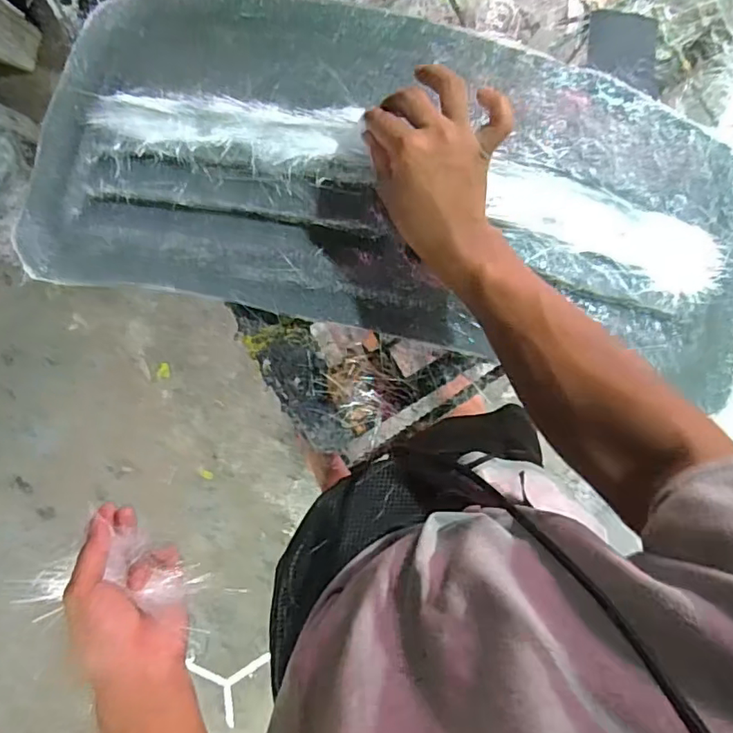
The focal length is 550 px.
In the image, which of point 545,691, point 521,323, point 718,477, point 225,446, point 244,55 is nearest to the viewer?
point 545,691

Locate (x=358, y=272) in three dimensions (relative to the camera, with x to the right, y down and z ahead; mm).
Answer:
(-7, -86, 503)

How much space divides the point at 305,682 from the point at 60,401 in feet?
4.135

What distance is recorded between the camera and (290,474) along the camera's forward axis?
1.372 m

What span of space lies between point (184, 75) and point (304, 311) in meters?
0.228

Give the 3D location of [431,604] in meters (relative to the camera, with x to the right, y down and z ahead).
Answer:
(0.041, 0.148, 0.348)

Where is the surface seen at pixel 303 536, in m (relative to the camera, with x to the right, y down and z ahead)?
(-0.058, 0.156, 0.509)

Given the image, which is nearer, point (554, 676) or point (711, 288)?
point (554, 676)

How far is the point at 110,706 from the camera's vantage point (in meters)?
0.377

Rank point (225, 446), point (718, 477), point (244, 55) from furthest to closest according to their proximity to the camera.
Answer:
point (225, 446), point (244, 55), point (718, 477)

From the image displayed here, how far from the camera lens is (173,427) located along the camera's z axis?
1383mm

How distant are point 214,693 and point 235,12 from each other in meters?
1.409

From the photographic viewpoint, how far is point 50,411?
141.9 cm

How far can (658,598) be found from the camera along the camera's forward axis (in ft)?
0.787

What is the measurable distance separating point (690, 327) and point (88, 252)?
0.557m

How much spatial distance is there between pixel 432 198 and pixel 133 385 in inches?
46.14

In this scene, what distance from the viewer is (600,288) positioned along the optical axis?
20.12 inches

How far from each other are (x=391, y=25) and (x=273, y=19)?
0.103m

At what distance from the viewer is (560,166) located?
488mm

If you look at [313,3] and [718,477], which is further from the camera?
[313,3]

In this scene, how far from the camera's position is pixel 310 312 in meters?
0.509

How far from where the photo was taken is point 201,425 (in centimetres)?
137.9
